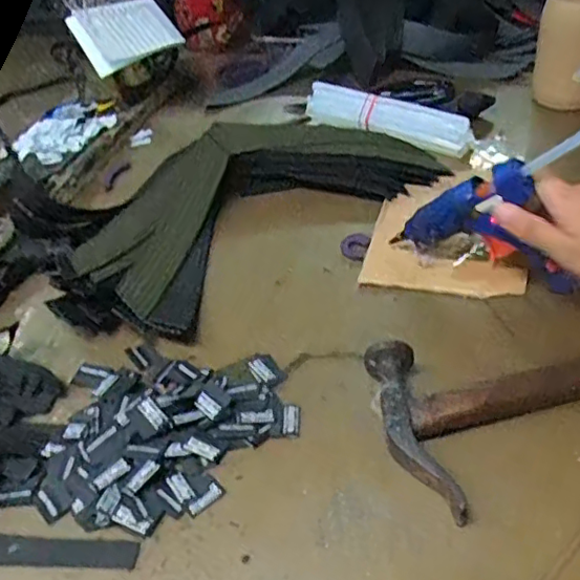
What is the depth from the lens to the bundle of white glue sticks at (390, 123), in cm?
63.5
